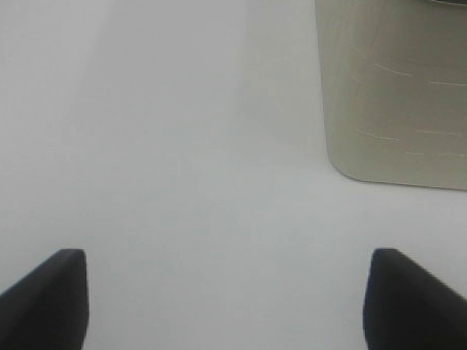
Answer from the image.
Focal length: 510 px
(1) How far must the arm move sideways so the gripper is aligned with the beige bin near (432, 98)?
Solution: right: 14.9 cm
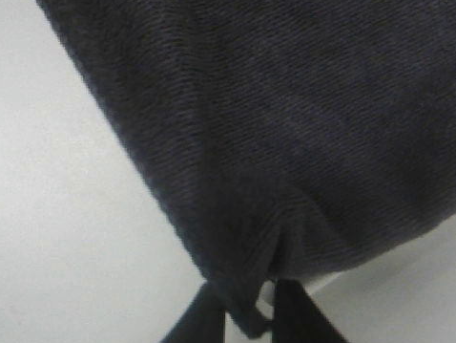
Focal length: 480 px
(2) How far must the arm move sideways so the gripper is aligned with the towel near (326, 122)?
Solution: right: 2.2 cm
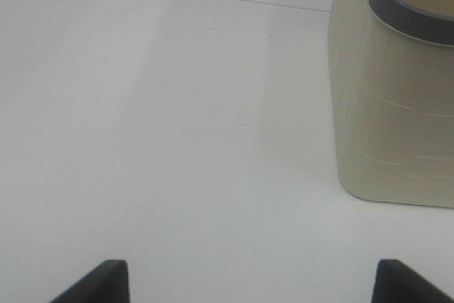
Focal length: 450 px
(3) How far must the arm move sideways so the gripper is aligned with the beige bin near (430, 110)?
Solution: right: 14.3 cm
